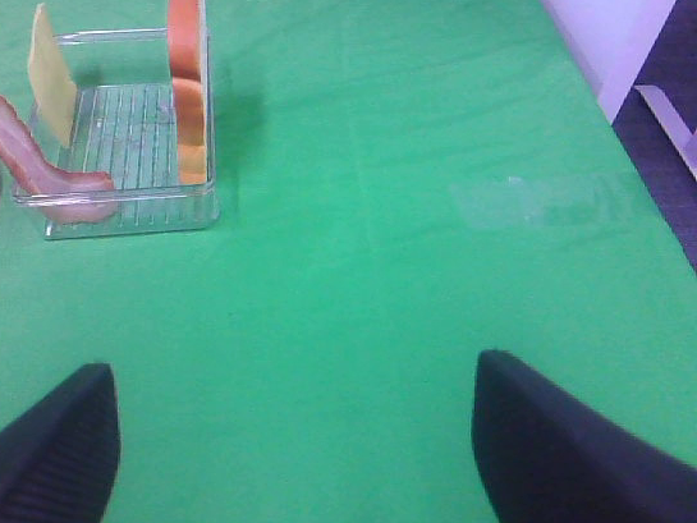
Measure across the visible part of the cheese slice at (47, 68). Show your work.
True size ≈ 8.8 cm
Opposite edges: (33, 26), (70, 136)
Size in the image = √((70 − 33)² + (136 − 26)²) = 116 px
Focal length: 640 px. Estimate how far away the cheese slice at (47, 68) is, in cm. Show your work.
Depth = focal length × true size / size in the image = 640 × 8.8 / 116 = 48.6 cm
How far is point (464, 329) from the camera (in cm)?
41.1
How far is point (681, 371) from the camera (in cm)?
39.2
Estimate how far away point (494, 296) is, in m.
0.43
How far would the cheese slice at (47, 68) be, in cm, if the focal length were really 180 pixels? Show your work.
Depth = focal length × true size / size in the image = 180 × 8.8 / 116 = 13.7 cm
